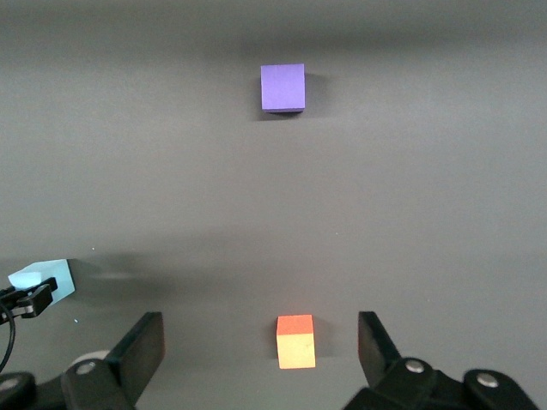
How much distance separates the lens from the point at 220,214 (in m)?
0.57

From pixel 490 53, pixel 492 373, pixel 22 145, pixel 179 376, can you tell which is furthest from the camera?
pixel 179 376

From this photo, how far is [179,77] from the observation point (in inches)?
20.88

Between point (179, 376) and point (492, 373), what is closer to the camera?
point (492, 373)

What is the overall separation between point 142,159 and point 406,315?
1.738 ft

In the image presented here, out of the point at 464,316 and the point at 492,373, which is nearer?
the point at 492,373

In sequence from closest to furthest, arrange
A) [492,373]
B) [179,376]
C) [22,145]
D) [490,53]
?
[492,373] → [490,53] → [22,145] → [179,376]

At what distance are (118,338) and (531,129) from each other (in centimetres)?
79.9

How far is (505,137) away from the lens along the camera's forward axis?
51.7 cm

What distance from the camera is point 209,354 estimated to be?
0.62 meters

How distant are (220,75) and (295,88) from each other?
0.445 feet

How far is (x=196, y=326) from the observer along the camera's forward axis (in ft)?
2.00

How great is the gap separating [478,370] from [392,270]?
1.608 ft

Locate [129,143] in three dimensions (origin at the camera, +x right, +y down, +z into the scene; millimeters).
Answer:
(-241, -103, 555)

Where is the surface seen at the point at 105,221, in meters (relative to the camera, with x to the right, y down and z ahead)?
(-0.296, 0.029, 0.584)

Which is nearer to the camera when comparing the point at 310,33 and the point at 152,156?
the point at 310,33

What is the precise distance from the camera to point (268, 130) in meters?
0.54

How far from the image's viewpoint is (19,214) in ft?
1.94

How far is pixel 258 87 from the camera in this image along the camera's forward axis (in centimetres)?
52.6

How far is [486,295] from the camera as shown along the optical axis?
567 mm

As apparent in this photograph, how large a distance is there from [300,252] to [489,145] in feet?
1.15

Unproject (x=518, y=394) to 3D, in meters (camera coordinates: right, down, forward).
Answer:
(0.068, 0.052, 0.091)

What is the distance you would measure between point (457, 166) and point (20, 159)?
0.73m
